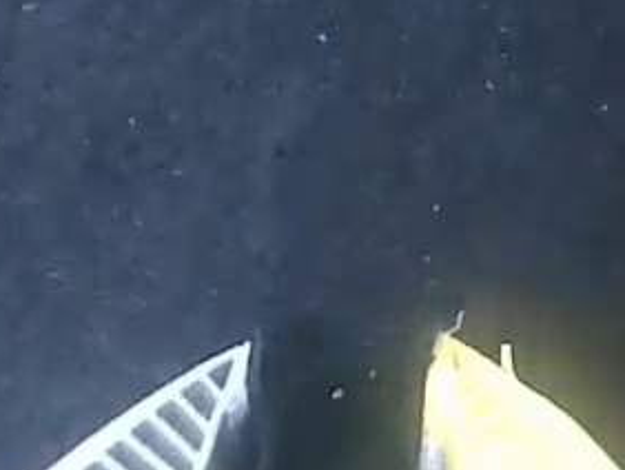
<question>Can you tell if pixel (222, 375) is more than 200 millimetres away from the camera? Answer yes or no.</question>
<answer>no</answer>
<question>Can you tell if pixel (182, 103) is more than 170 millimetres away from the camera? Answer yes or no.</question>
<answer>no</answer>
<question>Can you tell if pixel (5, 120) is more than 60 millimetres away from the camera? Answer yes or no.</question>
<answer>yes</answer>
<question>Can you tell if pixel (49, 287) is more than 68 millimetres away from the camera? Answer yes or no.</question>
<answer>yes</answer>
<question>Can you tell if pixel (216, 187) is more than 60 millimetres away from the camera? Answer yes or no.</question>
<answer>yes</answer>
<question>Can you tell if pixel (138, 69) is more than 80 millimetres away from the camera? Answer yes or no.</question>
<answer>yes</answer>
